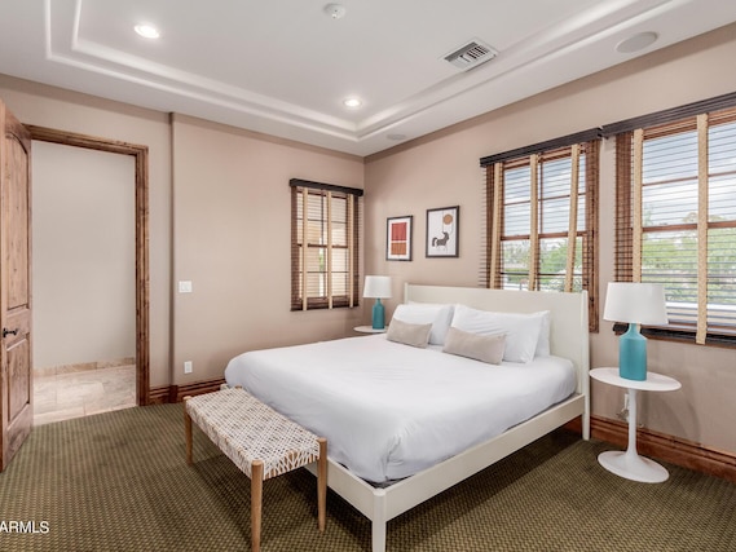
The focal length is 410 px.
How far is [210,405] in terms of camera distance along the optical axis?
8.33ft

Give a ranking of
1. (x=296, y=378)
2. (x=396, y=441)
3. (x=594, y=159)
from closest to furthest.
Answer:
(x=396, y=441) → (x=296, y=378) → (x=594, y=159)

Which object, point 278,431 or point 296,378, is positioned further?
point 296,378

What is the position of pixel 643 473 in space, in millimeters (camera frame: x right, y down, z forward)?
(1720, 1235, 2527)

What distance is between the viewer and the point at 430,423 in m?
1.98

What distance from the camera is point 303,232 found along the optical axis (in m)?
4.74

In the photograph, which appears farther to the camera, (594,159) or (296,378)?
(594,159)

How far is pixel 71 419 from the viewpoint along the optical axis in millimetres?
3513

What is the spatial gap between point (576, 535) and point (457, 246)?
267 centimetres

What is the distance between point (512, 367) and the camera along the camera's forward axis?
9.41ft

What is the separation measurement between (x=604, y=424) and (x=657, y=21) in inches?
107

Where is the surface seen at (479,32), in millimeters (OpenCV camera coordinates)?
(753, -1644, 2751)

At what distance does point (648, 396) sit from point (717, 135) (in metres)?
1.76

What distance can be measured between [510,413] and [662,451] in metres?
1.26

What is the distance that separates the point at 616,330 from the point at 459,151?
2.19 m

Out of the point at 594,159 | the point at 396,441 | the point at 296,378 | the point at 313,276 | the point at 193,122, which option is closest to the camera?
the point at 396,441

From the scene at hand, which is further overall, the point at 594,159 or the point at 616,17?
the point at 594,159

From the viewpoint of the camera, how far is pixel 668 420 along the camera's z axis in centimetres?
273

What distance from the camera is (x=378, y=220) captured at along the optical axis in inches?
201

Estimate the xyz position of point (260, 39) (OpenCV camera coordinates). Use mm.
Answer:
(-745, -1645, 2845)

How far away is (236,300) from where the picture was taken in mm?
4242

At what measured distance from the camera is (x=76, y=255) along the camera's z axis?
201 inches

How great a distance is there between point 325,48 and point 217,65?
90 cm
